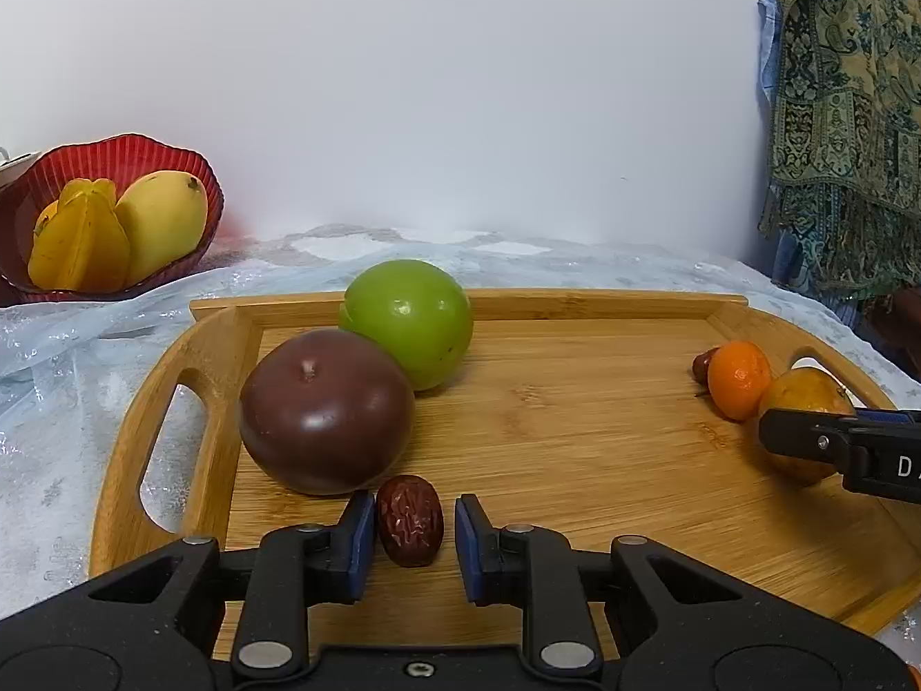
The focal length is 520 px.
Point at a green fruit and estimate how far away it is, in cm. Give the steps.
Position in the image: (412, 308)
Opposite edges: (362, 273), (462, 357)
Size in the image = √((462 − 362)² + (357 − 273)²) = 131 px
Physical size ≈ 5.7 cm
Distance = focal length × physical size ÷ size in the image = 520 × 5.7 ÷ 131 = 22.6 cm
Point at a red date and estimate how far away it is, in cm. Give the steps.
Position in the image: (408, 505)
Opposite edges: (410, 475), (410, 567)
Size in the image = 567 − 475 = 92 px
Physical size ≈ 3.0 cm
Distance = focal length × physical size ÷ size in the image = 520 × 3.0 ÷ 92 = 17.0 cm
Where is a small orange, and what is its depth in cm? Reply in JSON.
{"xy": [738, 380], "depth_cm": 21.9}
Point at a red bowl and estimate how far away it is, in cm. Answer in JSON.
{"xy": [128, 156], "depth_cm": 41.1}
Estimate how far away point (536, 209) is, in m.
0.588
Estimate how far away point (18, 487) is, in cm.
18.0
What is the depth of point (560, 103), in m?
0.519
